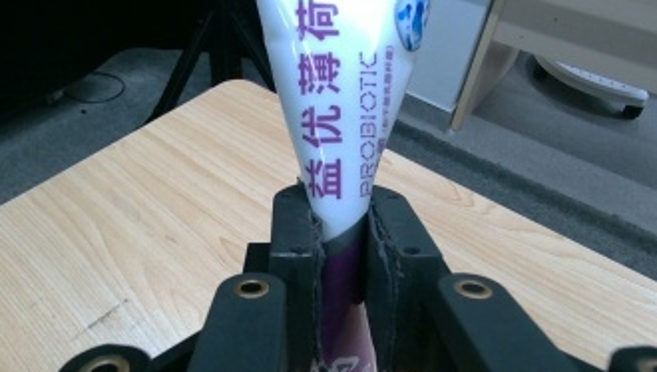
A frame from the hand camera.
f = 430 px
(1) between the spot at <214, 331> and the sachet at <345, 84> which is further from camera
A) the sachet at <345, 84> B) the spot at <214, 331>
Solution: A
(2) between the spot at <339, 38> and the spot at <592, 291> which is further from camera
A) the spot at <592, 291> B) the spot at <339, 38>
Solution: A
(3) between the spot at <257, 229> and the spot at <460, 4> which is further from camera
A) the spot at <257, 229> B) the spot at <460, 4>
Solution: B
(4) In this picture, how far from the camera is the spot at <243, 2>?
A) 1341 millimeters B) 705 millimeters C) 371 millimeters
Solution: A
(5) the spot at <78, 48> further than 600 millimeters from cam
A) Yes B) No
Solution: A
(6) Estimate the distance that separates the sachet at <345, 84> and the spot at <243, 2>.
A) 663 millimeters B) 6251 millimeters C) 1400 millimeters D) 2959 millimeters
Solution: C
